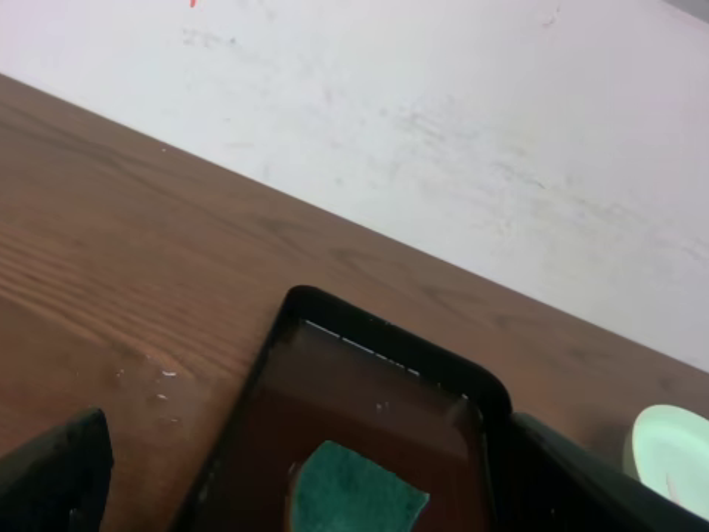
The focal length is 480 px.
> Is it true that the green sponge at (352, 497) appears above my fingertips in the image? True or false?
false
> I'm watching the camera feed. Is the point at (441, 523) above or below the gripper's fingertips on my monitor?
below
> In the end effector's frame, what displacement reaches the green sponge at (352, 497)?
right by 0.026 m, then down by 0.153 m, then forward by 0.106 m
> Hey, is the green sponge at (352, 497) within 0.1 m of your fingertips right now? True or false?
false
